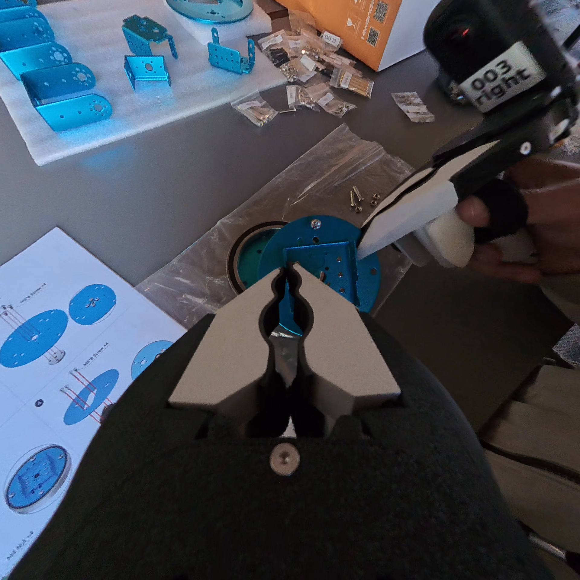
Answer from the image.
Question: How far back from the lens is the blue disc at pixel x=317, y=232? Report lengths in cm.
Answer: 15.5

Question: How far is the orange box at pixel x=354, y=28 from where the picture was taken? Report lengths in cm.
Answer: 34.4

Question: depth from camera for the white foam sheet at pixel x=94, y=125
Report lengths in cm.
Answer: 27.0

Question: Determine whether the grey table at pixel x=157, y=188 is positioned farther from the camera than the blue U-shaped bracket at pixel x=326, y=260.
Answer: Yep

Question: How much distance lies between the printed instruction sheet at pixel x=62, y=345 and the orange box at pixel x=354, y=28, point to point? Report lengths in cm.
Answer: 51.7

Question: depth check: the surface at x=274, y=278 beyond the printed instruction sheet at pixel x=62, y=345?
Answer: Nope

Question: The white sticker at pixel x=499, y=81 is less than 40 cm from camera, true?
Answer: Yep

